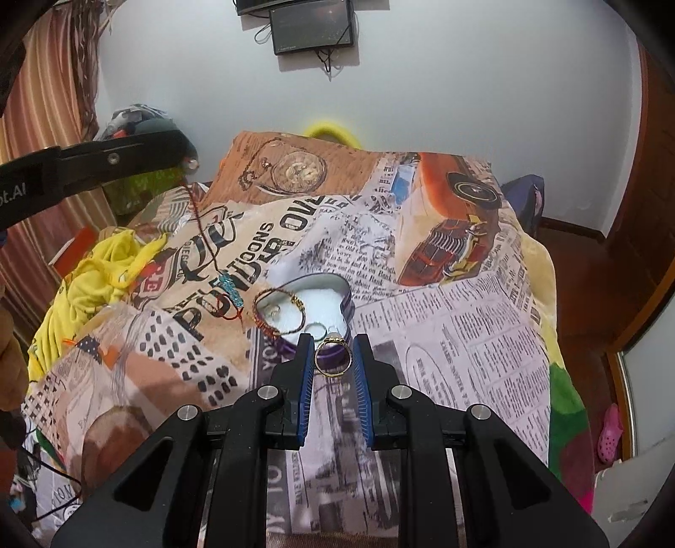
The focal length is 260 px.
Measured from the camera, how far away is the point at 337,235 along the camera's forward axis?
1.145 feet

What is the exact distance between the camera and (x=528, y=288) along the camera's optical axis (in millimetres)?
297

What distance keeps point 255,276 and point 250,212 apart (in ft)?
0.460

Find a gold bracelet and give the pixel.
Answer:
(276, 304)

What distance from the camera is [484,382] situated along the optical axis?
197mm

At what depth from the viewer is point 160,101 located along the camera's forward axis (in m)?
1.161

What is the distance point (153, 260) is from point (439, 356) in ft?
1.883

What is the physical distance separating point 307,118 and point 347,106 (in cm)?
23.1

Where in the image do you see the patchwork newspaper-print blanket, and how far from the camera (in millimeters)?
[443, 295], 281 millimeters

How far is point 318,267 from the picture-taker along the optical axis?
328 millimetres

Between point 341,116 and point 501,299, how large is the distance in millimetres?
1266

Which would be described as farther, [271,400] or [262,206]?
[262,206]

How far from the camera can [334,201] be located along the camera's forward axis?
15.61 inches

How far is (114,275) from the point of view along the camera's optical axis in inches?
18.77

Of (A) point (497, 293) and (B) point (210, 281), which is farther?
(B) point (210, 281)

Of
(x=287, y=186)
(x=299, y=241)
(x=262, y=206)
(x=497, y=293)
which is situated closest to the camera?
(x=497, y=293)

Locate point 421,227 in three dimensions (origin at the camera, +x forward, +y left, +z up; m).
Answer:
(0.380, -0.142, 0.079)

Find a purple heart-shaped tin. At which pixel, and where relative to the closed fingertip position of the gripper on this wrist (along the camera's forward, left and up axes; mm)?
[310, 306], offset (145, 21, 7)

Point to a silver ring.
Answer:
(315,328)

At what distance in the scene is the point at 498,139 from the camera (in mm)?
1034

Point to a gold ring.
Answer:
(332, 357)

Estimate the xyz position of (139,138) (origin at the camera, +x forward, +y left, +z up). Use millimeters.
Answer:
(73, 77, 57)
